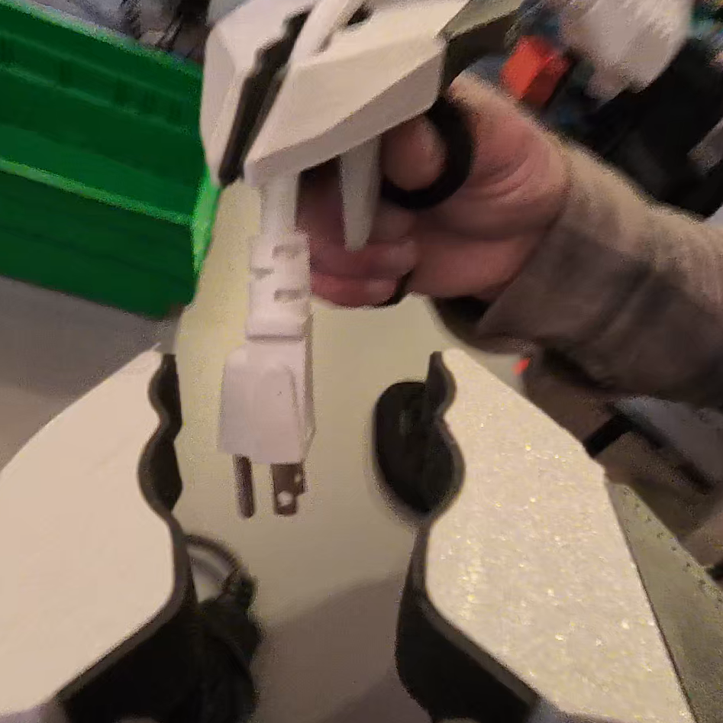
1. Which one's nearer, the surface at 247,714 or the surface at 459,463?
surface at 459,463
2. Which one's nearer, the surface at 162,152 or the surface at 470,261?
surface at 470,261
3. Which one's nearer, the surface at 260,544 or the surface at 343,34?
surface at 343,34
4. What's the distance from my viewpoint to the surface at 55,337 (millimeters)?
410
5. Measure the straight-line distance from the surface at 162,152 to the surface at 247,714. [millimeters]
471
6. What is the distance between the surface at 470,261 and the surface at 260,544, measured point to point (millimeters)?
218
